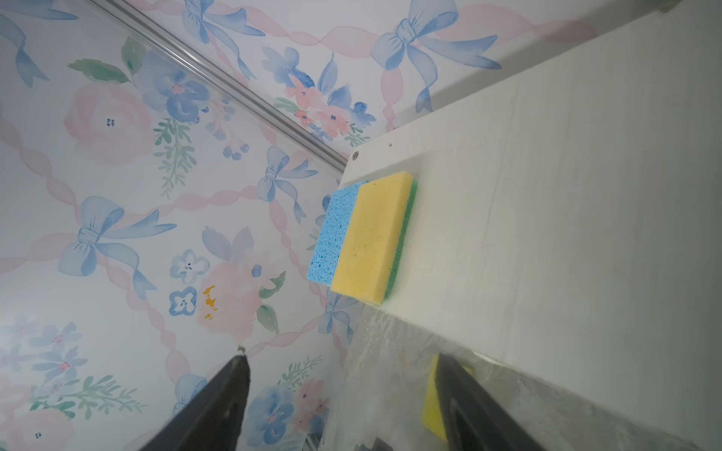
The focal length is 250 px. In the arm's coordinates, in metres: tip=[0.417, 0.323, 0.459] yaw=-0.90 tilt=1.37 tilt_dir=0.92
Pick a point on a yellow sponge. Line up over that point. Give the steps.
Yellow sponge: pixel (364, 265)
Where the gripper would land: (473, 406)
Offset right in the image ≈ -0.051 m
Offset up in the image ≈ 0.107 m
Image right, in the arm's axes = (cos(yaw), sin(yaw)) = (cos(-0.90), sin(-0.90)) = (0.622, -0.783)
Image up, in the arm's axes = (-sin(yaw), cos(yaw)) = (0.783, 0.622)
Move = offset right × image right + offset up × image up = -0.051 × (0.622, -0.783) + 0.107 × (0.783, 0.622) = (0.052, 0.106) m
Goal = tip + move = (0.417, 0.323) + (0.052, 0.106) = (0.469, 0.429) m
Distance to move = √(0.052² + 0.106²) = 0.118 m
Lined up to begin with (within 0.02 m)? 0.118 ≥ 0.02, so no
